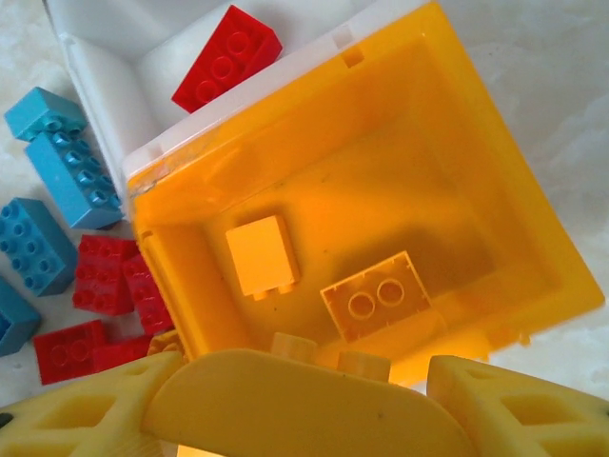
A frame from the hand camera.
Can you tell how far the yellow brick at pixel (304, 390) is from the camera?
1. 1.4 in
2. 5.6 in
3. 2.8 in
3. 2.8 in
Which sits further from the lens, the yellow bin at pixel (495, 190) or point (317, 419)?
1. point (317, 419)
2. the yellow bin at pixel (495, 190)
2. the yellow bin at pixel (495, 190)
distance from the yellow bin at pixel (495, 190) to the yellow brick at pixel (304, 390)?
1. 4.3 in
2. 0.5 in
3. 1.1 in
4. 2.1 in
1. 4.3 in
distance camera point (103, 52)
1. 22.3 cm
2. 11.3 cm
1. 22.3 cm
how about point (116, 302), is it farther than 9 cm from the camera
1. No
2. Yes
2. Yes
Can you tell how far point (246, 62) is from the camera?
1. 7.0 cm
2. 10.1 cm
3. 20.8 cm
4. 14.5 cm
3. 20.8 cm
